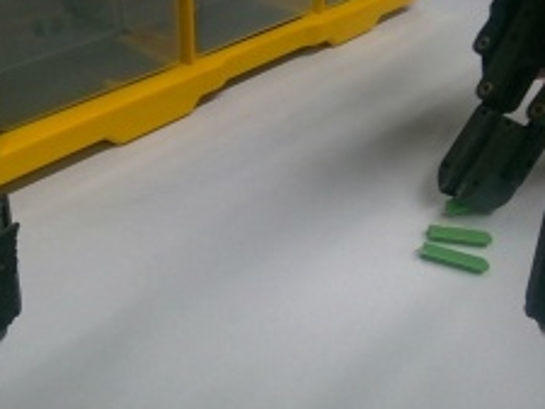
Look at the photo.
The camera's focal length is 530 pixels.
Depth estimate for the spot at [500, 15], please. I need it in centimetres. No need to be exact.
Its depth is about 23 centimetres.
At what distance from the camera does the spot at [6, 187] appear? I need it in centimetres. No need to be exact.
Approximately 24 centimetres.
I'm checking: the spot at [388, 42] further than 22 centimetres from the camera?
yes
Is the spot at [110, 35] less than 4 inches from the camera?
no
